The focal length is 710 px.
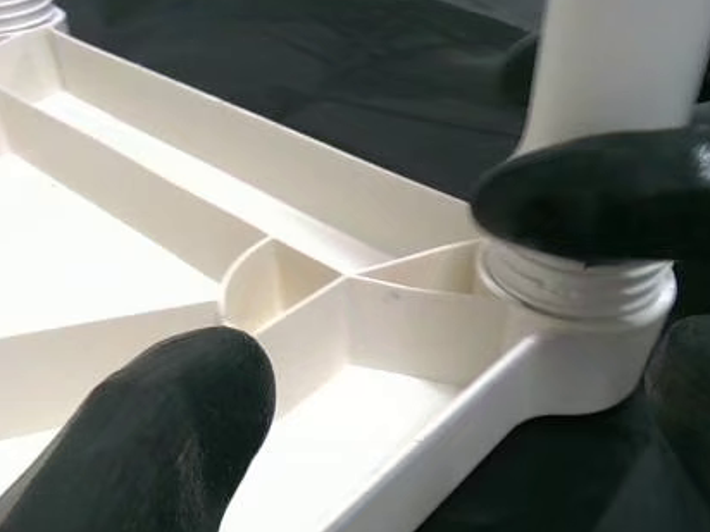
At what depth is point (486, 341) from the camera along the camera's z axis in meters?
0.175

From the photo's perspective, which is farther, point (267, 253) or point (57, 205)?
point (57, 205)

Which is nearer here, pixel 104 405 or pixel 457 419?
pixel 104 405

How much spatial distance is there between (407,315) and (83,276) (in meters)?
0.116

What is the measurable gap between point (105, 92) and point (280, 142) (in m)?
0.115

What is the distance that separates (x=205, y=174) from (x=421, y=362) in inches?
5.64

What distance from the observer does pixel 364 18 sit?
1.424 ft

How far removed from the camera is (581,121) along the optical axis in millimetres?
148

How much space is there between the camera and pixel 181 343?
9.1 centimetres

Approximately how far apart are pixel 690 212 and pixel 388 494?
0.079 metres

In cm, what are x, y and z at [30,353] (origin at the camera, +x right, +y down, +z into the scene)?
(-7.9, 2.2, 17.4)

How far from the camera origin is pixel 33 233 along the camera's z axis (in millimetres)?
254

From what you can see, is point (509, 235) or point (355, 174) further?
point (355, 174)

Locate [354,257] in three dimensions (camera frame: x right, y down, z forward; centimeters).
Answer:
(0.0, -0.3, 23.7)

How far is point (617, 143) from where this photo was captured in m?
0.132

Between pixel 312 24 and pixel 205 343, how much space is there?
36.4 centimetres

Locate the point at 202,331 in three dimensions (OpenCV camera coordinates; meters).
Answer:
(-0.021, 0.009, 0.097)

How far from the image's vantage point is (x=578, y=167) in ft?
0.441

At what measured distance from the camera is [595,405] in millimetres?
178

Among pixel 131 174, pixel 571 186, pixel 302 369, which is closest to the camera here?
pixel 571 186

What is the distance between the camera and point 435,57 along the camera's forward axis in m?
0.390

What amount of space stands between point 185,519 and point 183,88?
0.789 ft

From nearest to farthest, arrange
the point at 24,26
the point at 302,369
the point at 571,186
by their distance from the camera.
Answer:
the point at 571,186, the point at 302,369, the point at 24,26
